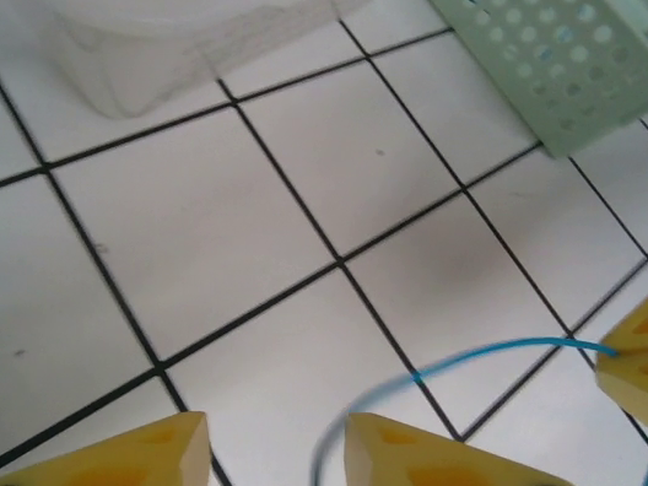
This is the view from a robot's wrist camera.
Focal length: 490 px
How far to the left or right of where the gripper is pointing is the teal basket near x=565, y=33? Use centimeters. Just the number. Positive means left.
-16.5
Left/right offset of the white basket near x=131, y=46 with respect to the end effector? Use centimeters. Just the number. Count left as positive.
4.6
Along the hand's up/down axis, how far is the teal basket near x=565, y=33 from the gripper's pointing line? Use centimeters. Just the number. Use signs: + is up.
6.5
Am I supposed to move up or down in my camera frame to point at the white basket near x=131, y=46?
up
